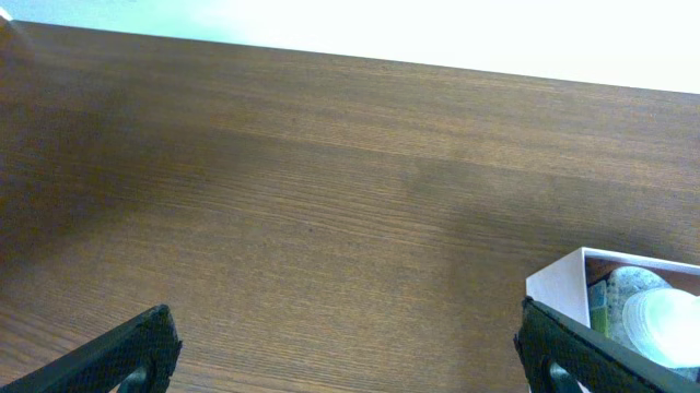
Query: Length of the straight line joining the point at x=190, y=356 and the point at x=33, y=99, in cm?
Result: Roughly 41.1cm.
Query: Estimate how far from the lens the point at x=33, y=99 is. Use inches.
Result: 18.1in from the camera.
